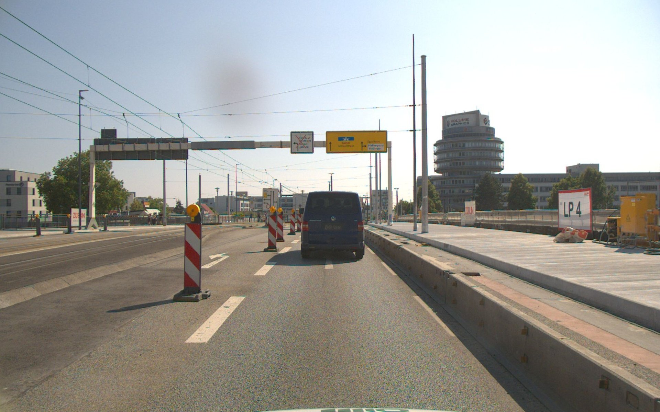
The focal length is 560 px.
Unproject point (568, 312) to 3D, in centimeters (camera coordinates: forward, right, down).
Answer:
(865, 363, 164)

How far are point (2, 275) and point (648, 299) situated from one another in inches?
453

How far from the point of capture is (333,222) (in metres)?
15.4

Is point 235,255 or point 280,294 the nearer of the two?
point 280,294

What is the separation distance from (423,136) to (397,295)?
2302cm

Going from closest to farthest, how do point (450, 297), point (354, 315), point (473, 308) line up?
point (473, 308) < point (354, 315) < point (450, 297)

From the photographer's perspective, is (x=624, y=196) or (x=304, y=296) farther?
(x=624, y=196)

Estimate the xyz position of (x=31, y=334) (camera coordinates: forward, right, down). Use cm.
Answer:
(646, -354, 147)

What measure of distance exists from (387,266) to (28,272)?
8160mm

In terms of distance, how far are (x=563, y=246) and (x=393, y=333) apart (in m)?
12.6

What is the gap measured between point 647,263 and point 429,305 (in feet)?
22.0

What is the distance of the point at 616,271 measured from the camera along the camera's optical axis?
11305 mm

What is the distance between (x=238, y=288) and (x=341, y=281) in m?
2.21

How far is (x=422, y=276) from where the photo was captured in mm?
10876

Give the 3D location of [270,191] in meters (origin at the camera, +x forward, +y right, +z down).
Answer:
(52.58, -6.16, -0.98)

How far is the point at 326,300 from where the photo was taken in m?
9.03

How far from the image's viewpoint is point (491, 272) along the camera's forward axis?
13.9m

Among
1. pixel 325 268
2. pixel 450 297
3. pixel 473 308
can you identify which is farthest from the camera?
pixel 325 268

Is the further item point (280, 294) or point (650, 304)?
point (280, 294)

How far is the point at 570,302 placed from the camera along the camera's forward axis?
9.47 metres

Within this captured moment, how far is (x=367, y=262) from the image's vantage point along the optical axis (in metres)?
15.3

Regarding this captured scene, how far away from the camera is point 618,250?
15.6 m

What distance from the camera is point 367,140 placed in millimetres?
52744
